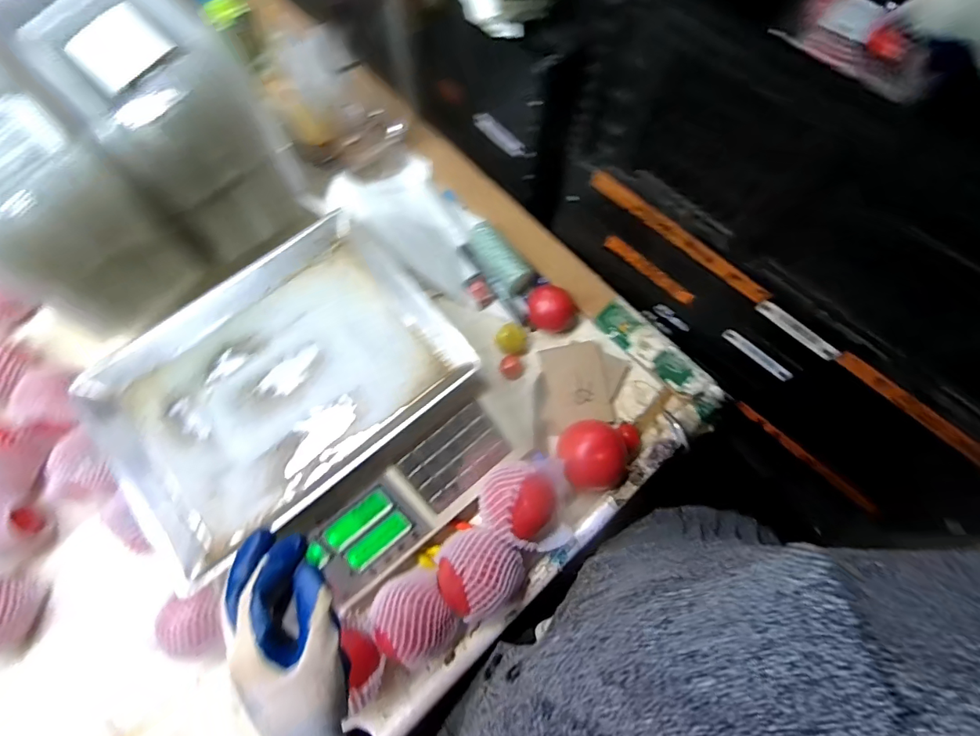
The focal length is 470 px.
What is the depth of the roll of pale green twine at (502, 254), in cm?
64.6
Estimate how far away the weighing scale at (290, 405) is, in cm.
51.8
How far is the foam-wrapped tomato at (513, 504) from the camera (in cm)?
51.6
